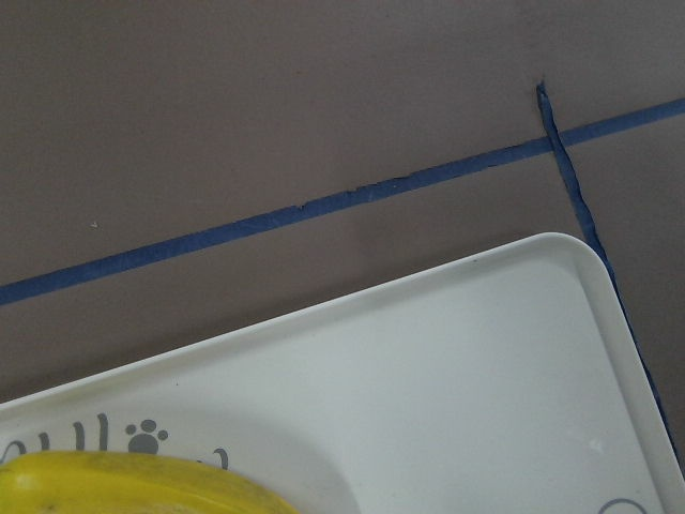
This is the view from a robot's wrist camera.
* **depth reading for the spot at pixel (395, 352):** 11 in
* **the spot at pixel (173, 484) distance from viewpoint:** 9 in
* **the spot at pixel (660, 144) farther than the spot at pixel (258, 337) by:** 2 in
